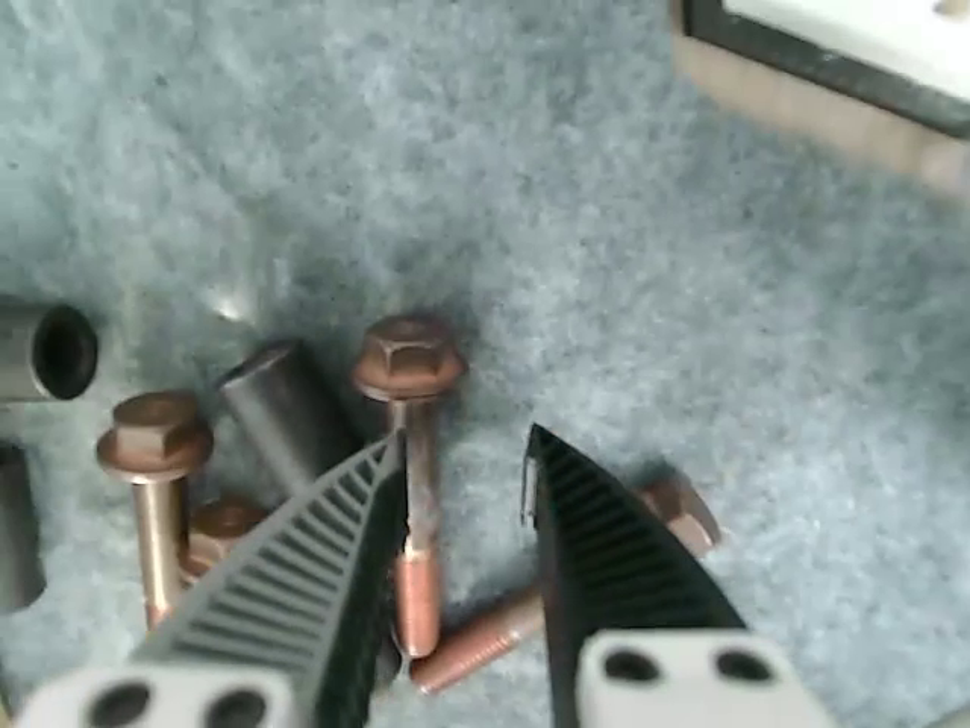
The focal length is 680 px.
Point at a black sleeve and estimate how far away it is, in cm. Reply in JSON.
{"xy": [285, 411], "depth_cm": 12.0}
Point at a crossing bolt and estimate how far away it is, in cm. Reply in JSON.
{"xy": [493, 634], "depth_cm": 14.4}
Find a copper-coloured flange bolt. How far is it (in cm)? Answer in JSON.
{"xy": [411, 366], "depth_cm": 11.7}
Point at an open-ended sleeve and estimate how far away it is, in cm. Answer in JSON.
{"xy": [46, 354], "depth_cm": 12.3}
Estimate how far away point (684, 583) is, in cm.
8.8
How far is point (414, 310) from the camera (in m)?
0.13
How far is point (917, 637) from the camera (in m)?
0.14
